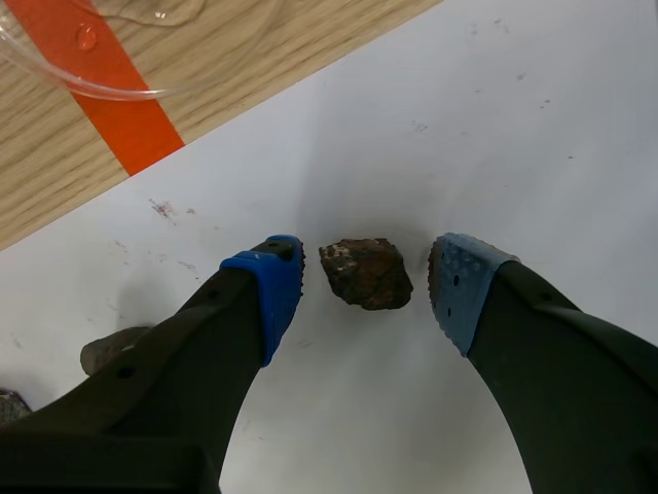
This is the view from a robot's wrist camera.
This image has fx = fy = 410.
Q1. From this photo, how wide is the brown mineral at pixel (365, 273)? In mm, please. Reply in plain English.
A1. From the image, the width of the brown mineral at pixel (365, 273) is estimated at 22 mm.

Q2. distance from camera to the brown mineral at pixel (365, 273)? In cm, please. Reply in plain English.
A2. Seen from the camera, the brown mineral at pixel (365, 273) lies at a depth of 11.4 cm.

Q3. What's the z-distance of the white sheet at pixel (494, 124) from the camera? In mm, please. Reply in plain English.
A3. The range from the camera to the white sheet at pixel (494, 124) is 105 mm.

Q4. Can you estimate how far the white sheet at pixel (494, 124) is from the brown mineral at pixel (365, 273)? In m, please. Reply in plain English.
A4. The distance from the brown mineral at pixel (365, 273) to the white sheet at pixel (494, 124) is 0.052 m.

